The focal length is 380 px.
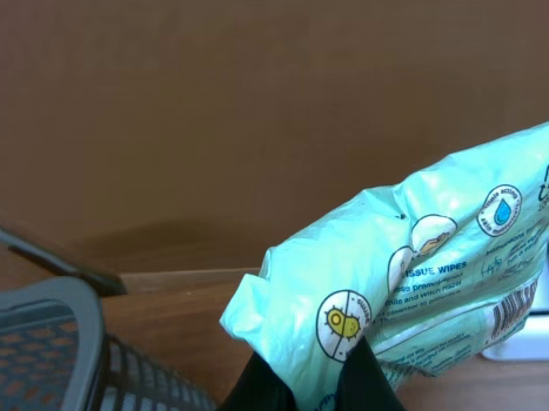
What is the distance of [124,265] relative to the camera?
0.683 meters

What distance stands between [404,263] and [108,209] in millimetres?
511

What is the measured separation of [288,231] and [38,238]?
422 mm

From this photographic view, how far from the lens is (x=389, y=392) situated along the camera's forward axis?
2.35 inches

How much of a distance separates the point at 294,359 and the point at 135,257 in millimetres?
619

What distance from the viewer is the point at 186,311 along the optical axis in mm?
609

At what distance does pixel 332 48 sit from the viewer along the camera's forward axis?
287mm

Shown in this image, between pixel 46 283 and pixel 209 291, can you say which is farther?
pixel 209 291

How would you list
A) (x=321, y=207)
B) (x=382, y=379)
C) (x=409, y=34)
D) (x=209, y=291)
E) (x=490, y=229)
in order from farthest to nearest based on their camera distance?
(x=209, y=291) > (x=321, y=207) > (x=409, y=34) > (x=490, y=229) > (x=382, y=379)

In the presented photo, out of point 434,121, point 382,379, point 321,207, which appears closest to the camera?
point 382,379

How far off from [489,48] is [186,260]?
50.9 cm

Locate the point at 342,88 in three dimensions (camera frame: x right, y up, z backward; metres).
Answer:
(0.058, 0.098, -0.316)

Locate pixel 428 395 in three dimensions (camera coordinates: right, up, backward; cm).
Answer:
(17.2, -21.2, -40.9)

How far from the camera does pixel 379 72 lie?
299mm

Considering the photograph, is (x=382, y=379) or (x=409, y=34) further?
(x=409, y=34)

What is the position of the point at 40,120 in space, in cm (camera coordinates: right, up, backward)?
(-22.9, 8.4, -39.7)

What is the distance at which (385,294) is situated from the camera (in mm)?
79

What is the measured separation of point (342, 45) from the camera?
0.931ft

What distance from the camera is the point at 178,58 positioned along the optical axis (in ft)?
1.026

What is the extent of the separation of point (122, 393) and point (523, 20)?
401mm

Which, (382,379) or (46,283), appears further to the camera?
(46,283)

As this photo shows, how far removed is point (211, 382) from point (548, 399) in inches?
15.84

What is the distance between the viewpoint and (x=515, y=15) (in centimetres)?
24.8
